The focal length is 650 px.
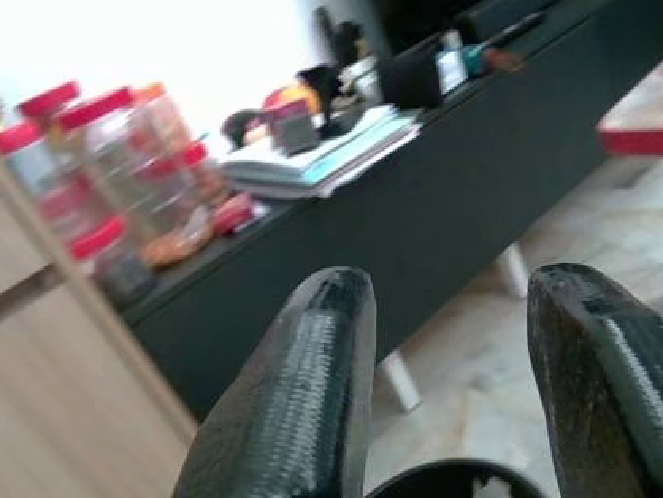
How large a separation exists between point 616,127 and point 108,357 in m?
0.576

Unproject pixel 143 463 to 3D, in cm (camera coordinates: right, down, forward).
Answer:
(-21.3, 24.7, 77.0)

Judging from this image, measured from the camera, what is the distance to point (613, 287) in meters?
0.079

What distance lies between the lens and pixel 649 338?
67 millimetres

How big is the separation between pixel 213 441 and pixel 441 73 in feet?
3.800

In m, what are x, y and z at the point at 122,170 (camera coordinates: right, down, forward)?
(-0.299, -0.113, 0.973)

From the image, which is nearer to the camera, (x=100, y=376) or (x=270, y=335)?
(x=270, y=335)

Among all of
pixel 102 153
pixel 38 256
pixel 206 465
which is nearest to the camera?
pixel 206 465

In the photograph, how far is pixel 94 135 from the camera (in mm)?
949

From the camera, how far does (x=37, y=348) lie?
2.278ft

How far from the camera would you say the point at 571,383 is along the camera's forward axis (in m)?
0.077

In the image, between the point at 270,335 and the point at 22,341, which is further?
the point at 22,341

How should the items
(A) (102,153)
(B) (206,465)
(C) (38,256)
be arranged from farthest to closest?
(A) (102,153) > (C) (38,256) > (B) (206,465)

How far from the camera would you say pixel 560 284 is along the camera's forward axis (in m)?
0.084

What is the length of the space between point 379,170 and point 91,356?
1.789 feet

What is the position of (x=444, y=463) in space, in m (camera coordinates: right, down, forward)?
(0.145, 0.275, 0.814)

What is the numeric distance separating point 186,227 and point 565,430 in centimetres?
97.4

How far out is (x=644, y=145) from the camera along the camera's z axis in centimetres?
37.8

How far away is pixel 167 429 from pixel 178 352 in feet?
0.568

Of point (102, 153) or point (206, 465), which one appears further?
point (102, 153)

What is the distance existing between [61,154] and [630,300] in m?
0.994

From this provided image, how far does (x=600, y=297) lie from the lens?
7.6 centimetres

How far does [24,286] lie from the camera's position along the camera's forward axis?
684 millimetres
